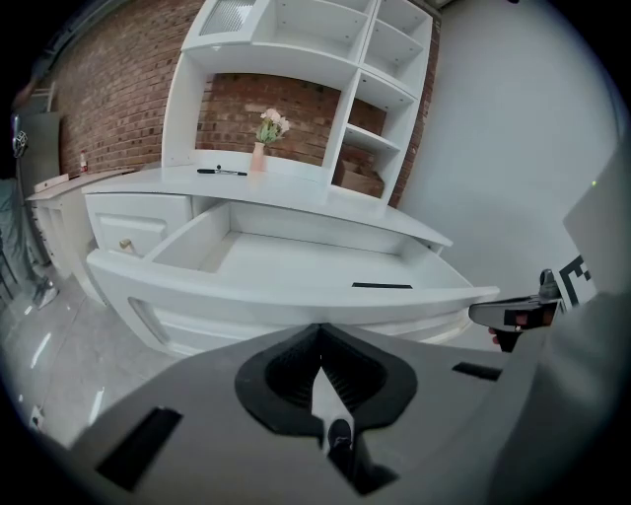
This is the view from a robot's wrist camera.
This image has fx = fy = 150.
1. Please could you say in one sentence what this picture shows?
The picture shows a fisheye view from a gripper facing a white desk with an open drawer and shelves in front of a brick wall.
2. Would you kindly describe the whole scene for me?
A white desk with shelves above it stands against a brick wall, and its wide front drawer is pulled open. A vase of flowers and a slim black object rest on the desktop. Gripper parts are visible in the foreground and at the right, and part of a person can be seen at the far left.
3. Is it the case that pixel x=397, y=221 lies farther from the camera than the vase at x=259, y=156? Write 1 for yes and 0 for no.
0
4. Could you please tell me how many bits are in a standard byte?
Eight bits.
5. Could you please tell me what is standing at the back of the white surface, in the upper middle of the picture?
It is a pinkish vase holding pale flowers with some greenery.
